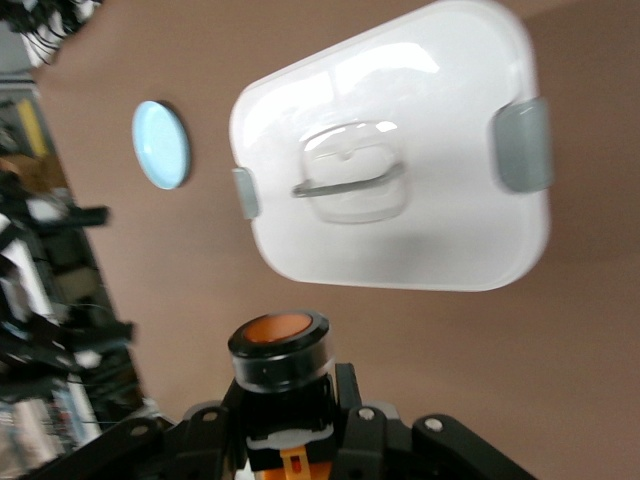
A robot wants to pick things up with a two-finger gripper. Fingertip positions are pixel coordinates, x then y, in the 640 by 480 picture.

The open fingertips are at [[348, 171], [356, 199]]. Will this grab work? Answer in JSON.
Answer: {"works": true}

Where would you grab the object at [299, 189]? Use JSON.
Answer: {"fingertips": [[342, 171], [345, 202]]}

